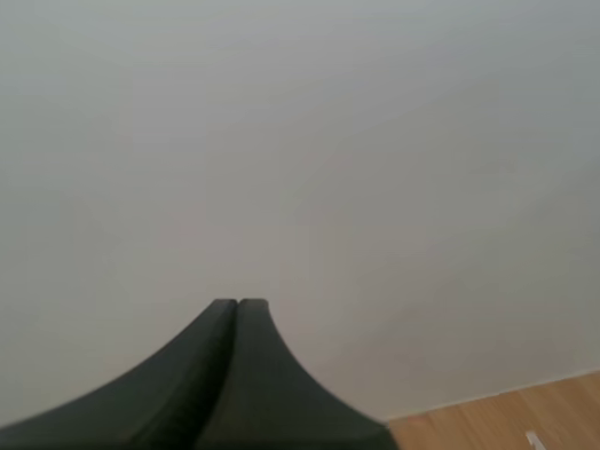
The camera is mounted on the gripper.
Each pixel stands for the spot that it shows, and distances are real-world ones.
The segment joining the spot at pixel column 300, row 109 and the spot at pixel column 573, row 324 has a length of 45cm.
The distance from the camera to the spot at pixel column 105, row 159 is 33cm.
Measured from the camera, the spot at pixel column 355, row 88 is 33cm away.
